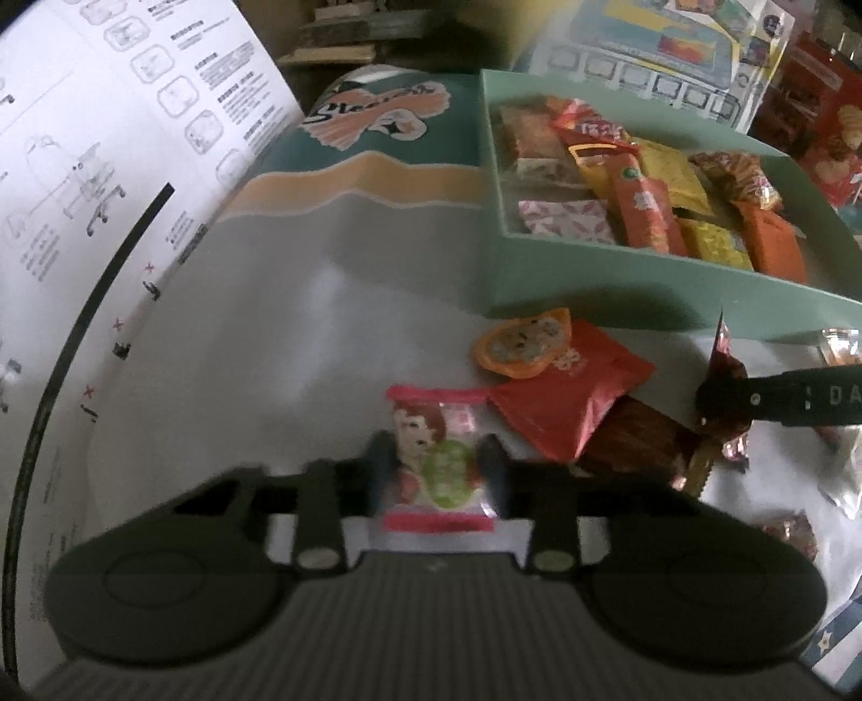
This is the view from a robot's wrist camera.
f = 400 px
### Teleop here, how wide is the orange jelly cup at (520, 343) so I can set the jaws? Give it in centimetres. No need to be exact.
5 centimetres

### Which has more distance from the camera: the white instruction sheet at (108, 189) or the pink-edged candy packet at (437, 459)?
the white instruction sheet

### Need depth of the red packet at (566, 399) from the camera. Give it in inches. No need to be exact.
7 inches

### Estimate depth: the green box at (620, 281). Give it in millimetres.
180 millimetres

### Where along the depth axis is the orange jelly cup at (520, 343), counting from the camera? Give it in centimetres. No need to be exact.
19 centimetres

